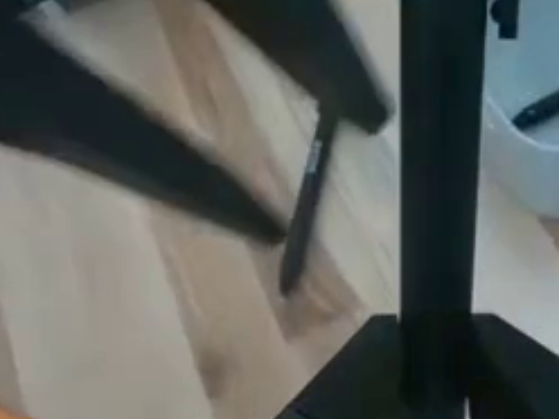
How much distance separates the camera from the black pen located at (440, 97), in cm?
around 8 cm

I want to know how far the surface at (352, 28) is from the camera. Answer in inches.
around 16 in

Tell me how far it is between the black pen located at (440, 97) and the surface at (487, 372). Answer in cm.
around 3 cm

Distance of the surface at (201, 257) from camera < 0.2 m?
no

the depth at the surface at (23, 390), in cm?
around 38 cm

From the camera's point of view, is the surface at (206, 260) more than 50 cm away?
no

